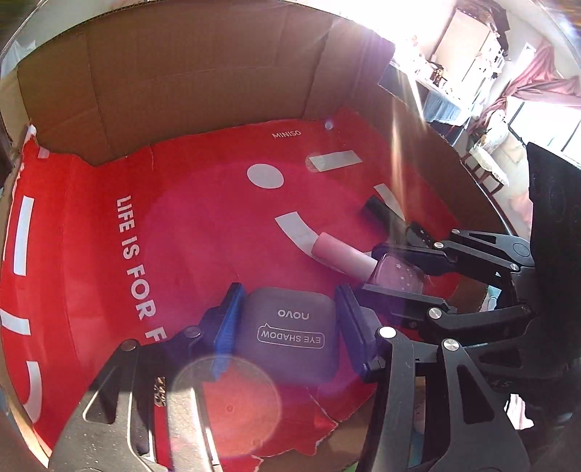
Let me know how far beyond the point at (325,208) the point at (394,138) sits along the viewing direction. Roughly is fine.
4 centimeters.
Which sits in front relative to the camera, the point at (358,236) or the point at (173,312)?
The point at (173,312).
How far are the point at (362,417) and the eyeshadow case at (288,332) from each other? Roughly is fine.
7 centimeters.
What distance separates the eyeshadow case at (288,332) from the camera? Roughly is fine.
9 centimeters.
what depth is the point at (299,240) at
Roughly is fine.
15 centimeters.
